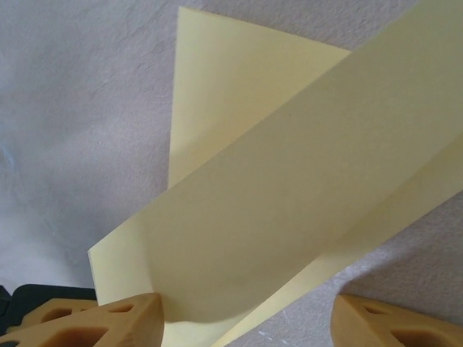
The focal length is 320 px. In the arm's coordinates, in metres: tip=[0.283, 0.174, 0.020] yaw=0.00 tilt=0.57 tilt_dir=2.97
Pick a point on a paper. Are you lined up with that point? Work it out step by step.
Paper: at (235, 230)
Spot straight below the gripper: (250, 307)
Error right in the image ≈ 0.000 m
Error up in the image ≈ 0.029 m
Image right, in the arm's axes = (cos(yaw), sin(yaw)) = (cos(0.00), sin(0.00)) = (1.000, 0.000)
Image up, in the arm's axes = (-sin(yaw), cos(yaw)) = (0.000, 1.000)
Move = error right * image right + error up * image up = 0.000 * (1.000, 0.000) + 0.029 * (0.000, 1.000) = (0.000, 0.029) m
Goal = tip + move = (0.283, 0.174) + (0.000, 0.029) = (0.283, 0.203) m
Distance to move = sqrt(0.000^2 + 0.029^2) = 0.029 m
Lined up (within 0.02 m)? 0.029 >= 0.02, so no
